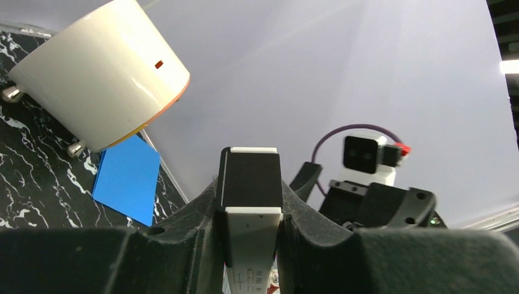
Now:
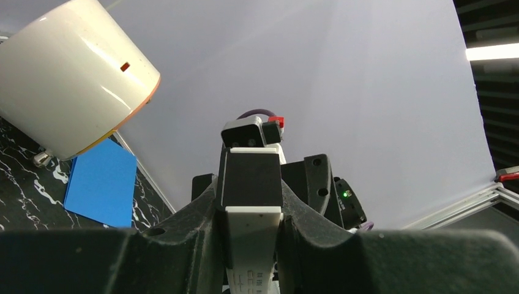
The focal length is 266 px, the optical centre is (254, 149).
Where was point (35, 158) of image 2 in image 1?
[69, 149]
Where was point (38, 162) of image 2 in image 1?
[72, 152]
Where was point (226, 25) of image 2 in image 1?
[254, 29]
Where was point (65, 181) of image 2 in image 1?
[94, 172]
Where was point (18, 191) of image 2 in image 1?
[53, 178]
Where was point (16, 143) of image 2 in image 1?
[54, 133]
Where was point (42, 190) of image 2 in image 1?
[74, 179]
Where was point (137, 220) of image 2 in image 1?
[158, 215]
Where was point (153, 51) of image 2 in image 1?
[182, 52]
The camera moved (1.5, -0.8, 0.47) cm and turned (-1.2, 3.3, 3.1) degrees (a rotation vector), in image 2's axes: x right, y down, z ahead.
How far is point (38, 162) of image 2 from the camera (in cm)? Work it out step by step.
In image 1: (72, 152)
Lens distortion: small
With the camera's turn undone = (72, 152) rotated by (1.2, -3.3, -3.1) degrees = (49, 157)
Shift in x = 49 − 38 = 11 px
Pixels from centre = 49 − 254 = -205 px
Depth = (focal length × move right − pixels from centre × move ahead) ÷ shift = (266 × 1.5 − (-205) × 0.47) ÷ 11 = (399 − (-96.35)) ÷ 11 = 495.35 ÷ 11 = 45.0 cm
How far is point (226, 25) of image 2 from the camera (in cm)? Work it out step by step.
In image 1: (254, 29)
Lens distortion: small
With the camera's turn undone = (254, 29) rotated by (1.2, -3.3, -3.1) degrees = (232, 23)
Shift in x = 232 − 226 = 6 px, too small to triangulate
Depth ≈ 70.5 cm
